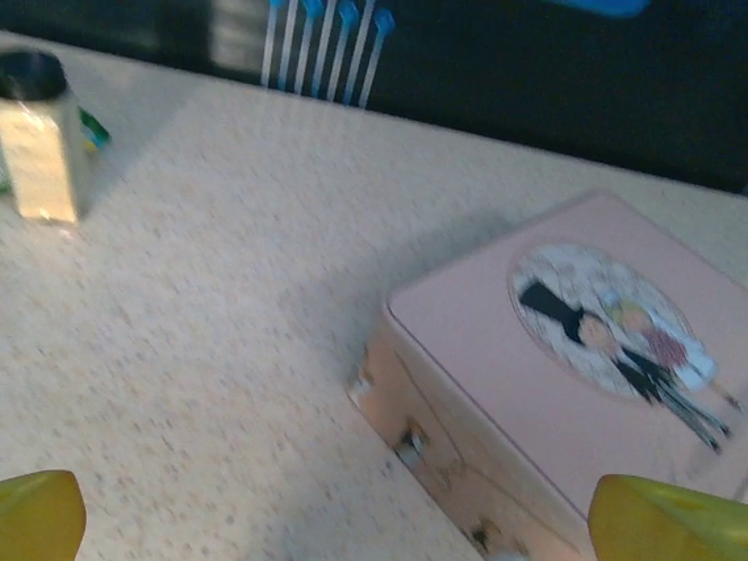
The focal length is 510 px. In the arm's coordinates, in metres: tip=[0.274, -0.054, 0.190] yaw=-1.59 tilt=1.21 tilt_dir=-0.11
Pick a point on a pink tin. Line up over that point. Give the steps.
Pink tin: pixel (573, 354)
Where the gripper would land: below the image
Error right in the image ≈ 0.150 m
Error up in the image ≈ 0.127 m
Image right, in the arm's axes = (cos(yaw), sin(yaw)) = (cos(-1.59), sin(-1.59)) = (-0.019, -1.000)
Image up, in the arm's axes = (-sin(yaw), cos(yaw)) = (1.000, -0.019)
Move = error right × image right + error up × image up = 0.150 × (-0.019, -1.000) + 0.127 × (1.000, -0.019) = (0.124, -0.152) m
Goal = tip + move = (0.274, -0.054) + (0.124, -0.152) = (0.398, -0.206) m
Length of the move = √(0.124² + (-0.152)²) = 0.196 m
Already lined up (within 0.02 m)? 0.196 ≥ 0.02, so no
